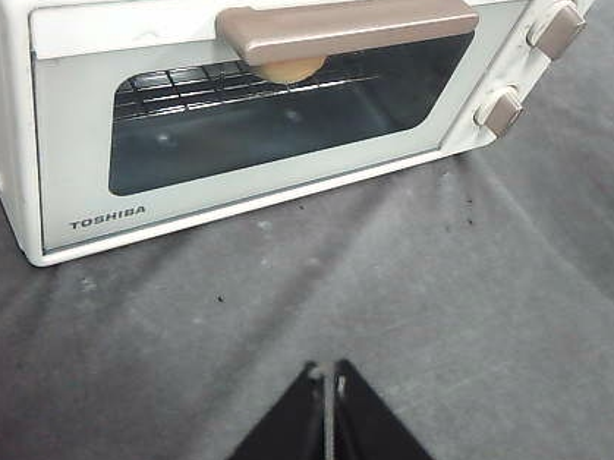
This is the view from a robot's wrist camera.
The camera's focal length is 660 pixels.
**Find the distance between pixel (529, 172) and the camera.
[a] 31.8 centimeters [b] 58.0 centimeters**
b

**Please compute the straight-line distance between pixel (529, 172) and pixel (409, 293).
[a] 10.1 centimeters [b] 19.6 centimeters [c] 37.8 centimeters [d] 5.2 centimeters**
b

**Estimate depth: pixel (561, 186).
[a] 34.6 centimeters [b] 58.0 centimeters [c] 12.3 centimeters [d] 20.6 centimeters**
b

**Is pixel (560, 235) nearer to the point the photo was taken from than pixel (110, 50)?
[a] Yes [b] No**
b

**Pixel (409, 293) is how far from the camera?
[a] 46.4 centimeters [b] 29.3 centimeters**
a

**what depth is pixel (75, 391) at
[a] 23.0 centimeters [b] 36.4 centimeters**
b

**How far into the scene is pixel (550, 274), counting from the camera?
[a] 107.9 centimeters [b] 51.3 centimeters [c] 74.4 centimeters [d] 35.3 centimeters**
b

